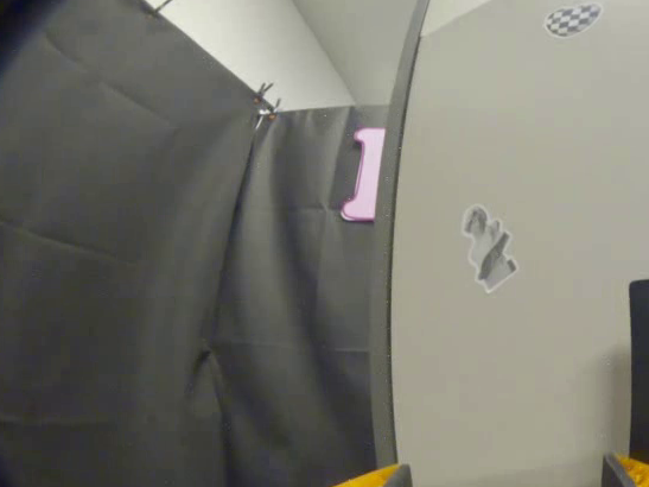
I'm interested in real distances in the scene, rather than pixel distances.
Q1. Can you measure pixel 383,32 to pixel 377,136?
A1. approx 1.81 meters

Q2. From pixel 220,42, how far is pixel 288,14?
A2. Around 0.76 meters.

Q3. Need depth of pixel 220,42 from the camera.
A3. Depth: 1.71 meters.

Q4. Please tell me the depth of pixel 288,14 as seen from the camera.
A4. It's roughly 2.17 meters from the lens.

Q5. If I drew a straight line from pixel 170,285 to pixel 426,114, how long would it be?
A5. Close to 0.82 meters.

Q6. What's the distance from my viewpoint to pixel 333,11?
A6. Its depth is about 2.26 meters.

